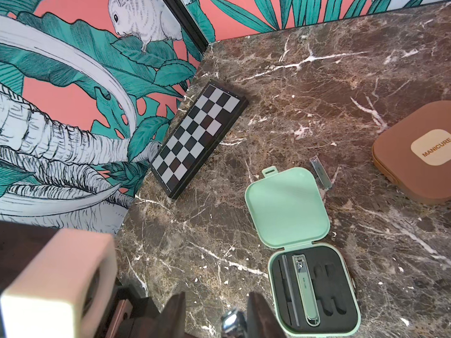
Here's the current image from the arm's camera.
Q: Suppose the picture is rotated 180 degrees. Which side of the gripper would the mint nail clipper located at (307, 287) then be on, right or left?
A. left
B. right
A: A. left
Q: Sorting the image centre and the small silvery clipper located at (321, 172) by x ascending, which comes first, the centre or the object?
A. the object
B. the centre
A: B. the centre
